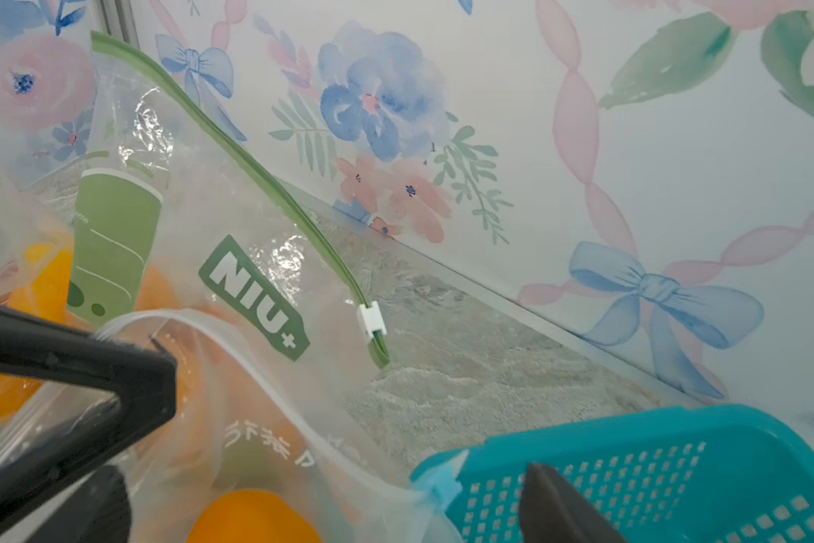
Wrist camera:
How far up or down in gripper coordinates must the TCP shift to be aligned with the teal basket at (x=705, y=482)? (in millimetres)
241 millimetres down

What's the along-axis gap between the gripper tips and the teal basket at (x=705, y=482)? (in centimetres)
18 centimetres

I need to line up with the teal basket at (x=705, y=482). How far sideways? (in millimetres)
264 millimetres right

